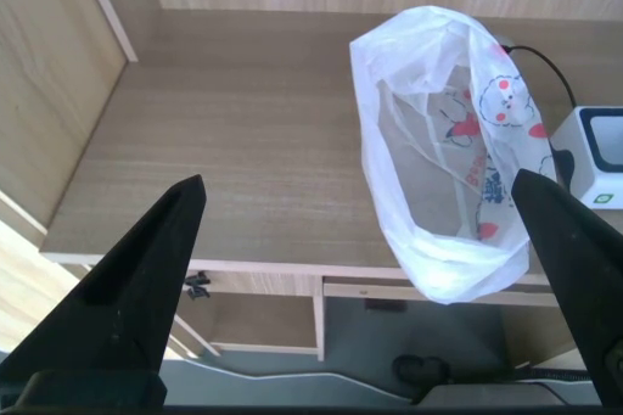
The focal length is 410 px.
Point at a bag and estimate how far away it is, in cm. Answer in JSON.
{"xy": [454, 133], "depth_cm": 54.5}
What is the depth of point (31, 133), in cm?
44.4
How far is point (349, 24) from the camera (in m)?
0.682
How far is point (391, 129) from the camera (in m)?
0.542
